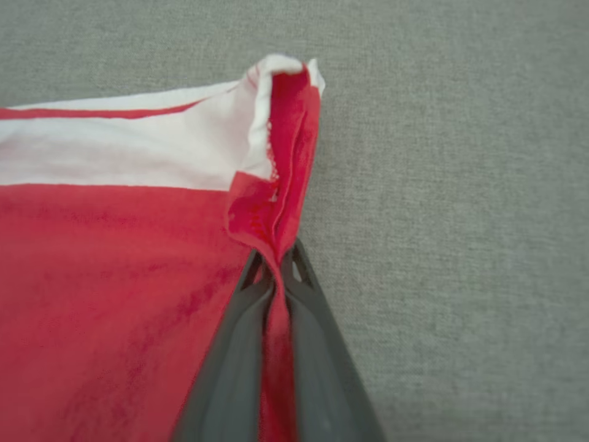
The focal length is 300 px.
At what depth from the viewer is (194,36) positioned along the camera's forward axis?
150mm

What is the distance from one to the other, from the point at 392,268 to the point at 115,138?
4.61 inches

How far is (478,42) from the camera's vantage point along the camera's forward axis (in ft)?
0.524

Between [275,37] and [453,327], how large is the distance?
151 mm

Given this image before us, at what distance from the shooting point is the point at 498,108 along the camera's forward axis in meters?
0.145

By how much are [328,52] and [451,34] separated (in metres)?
0.066

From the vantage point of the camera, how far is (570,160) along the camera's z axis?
0.138m

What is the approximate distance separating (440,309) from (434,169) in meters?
0.056

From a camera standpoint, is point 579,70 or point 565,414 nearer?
point 565,414

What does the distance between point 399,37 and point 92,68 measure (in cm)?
15.5

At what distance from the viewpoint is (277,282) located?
0.082 meters

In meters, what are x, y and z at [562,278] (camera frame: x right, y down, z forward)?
(0.100, 0.021, 0.119)

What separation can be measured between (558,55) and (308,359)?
19.9cm

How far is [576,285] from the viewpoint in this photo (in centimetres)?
11.9

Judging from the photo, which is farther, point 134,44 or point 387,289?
point 134,44

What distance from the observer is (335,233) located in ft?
0.390

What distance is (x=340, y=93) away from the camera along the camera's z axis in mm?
142

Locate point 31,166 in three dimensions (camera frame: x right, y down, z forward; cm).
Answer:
(-10.4, -2.2, 10.9)

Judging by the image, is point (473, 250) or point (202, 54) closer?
point (473, 250)

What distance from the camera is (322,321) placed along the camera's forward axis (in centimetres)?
7.0

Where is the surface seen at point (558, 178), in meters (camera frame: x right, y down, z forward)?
(0.110, -0.018, 0.134)
